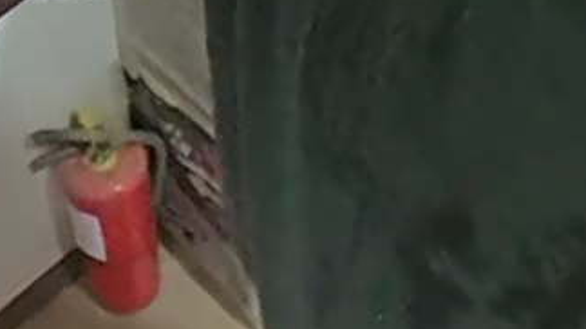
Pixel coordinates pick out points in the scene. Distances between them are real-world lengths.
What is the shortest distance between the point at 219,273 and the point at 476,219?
150.3cm

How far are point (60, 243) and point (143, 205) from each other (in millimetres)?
291

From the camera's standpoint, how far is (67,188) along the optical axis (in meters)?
1.47

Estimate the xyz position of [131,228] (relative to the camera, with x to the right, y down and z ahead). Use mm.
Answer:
(-246, 97, 1552)

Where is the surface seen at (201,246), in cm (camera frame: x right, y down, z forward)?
(-15.5, 13.9, 173.9)

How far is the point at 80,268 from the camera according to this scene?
1822 millimetres

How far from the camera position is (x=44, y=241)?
1.72m

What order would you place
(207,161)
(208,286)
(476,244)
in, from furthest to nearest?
(208,286) → (207,161) → (476,244)

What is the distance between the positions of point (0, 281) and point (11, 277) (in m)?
0.02

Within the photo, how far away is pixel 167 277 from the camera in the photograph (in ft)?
5.79

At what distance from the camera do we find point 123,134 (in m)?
1.51

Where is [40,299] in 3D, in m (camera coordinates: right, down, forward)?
(-0.450, 0.240, 1.817)

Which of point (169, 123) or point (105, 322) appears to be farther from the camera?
point (105, 322)

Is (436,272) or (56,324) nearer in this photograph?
(436,272)

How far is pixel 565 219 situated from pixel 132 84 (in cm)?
132.6

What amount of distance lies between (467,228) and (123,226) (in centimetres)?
129.6

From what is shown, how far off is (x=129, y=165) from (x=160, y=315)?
438 mm

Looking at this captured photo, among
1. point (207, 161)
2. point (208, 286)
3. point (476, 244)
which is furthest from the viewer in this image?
point (208, 286)

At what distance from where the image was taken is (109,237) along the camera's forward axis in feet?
5.05

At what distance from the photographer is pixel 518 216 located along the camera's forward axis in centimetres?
25.8

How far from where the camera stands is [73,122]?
1.48 meters

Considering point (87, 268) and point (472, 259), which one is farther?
point (87, 268)

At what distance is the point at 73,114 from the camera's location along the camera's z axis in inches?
58.24
